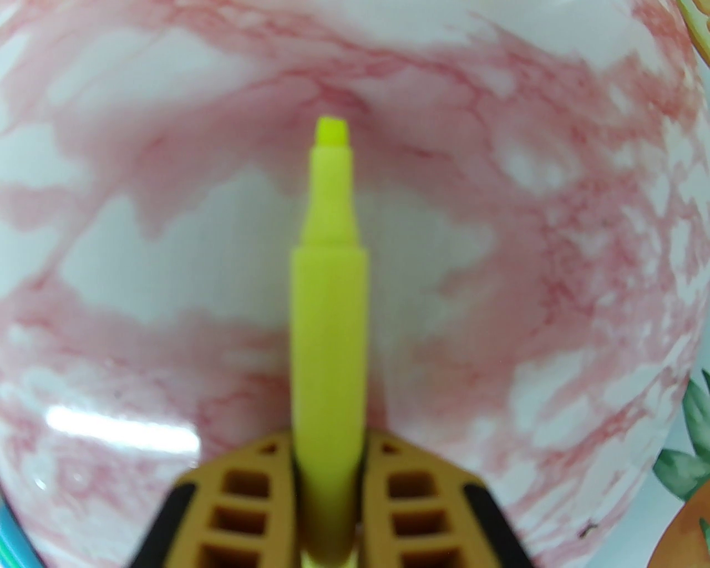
The range from the camera to the surface at (546, 160) is 9.4 cm.
Looking through the camera, the yellow pen seen at (330, 310) is about 6.7 cm away.
Between the surface at (590, 183) and the surface at (81, 69), the one that comes first in depth is the surface at (81, 69).
From where the picture was taken, the surface at (396, 439) is about 7.8 cm away.
Taking depth into account, the yellow pen seen at (330, 310) and the surface at (299, 56) are 6.0 cm apart.
